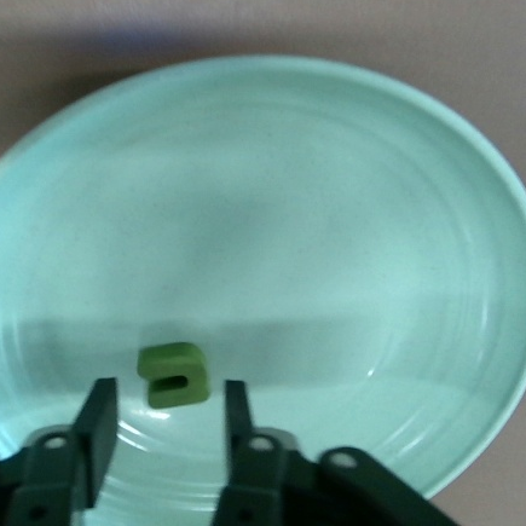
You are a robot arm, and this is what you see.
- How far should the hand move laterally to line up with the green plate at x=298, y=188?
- 4.1 cm right
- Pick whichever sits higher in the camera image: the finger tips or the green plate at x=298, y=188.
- the green plate at x=298, y=188
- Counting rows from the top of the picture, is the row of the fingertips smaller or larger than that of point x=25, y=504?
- smaller
